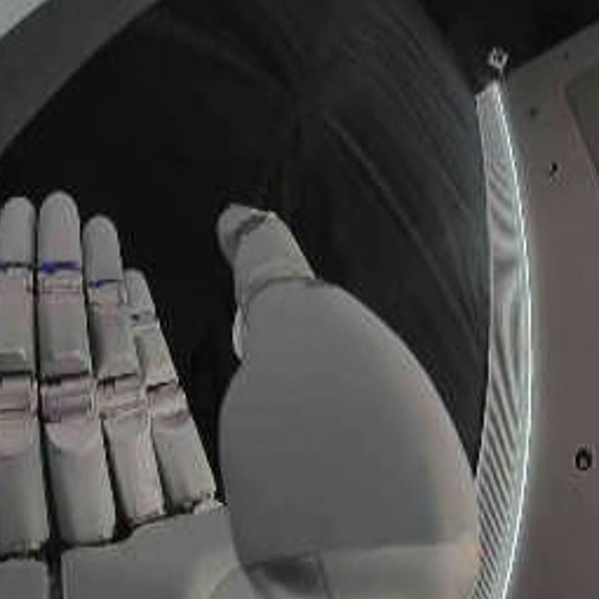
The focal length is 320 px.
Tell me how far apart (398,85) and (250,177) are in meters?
1.084

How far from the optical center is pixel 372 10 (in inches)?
56.90

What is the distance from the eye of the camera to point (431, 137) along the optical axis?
1480mm

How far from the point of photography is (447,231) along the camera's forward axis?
1345 mm

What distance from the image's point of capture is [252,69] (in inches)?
29.65

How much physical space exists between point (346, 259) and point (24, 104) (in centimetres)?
74.7

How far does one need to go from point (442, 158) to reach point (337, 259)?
107.8 centimetres

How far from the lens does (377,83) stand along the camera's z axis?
4.022 feet

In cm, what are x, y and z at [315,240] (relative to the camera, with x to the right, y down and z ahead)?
(4.2, -11.5, 78.0)

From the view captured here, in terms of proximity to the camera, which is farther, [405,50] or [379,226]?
[405,50]

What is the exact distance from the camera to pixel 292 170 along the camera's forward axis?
2.552 ft

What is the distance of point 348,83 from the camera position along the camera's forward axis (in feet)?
3.509

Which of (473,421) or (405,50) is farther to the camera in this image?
(405,50)

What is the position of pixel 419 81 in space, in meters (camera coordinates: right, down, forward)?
(0.707, -0.963, 1.599)

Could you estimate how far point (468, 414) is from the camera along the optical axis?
3.851ft

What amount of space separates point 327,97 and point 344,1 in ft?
2.204

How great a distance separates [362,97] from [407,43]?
93.3cm

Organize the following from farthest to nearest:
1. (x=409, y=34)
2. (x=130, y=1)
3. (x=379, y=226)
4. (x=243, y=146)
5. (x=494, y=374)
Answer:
1. (x=409, y=34)
2. (x=494, y=374)
3. (x=379, y=226)
4. (x=243, y=146)
5. (x=130, y=1)

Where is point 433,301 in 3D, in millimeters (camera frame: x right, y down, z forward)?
(488, 2, 1119)

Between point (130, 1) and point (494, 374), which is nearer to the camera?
point (130, 1)

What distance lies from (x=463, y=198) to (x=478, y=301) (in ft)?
1.532

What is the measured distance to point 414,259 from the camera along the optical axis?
108.8cm

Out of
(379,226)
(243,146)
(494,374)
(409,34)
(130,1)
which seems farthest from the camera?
(409,34)
